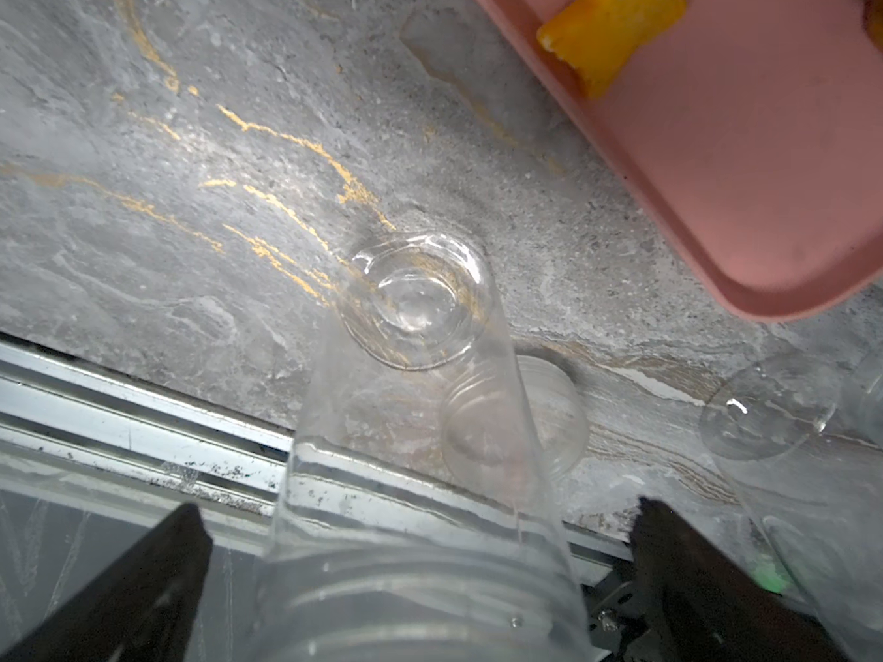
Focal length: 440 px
Q: Tell me the gap between the fingertips and the pink tray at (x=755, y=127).
A: Around 15.4 centimetres, I'd say.
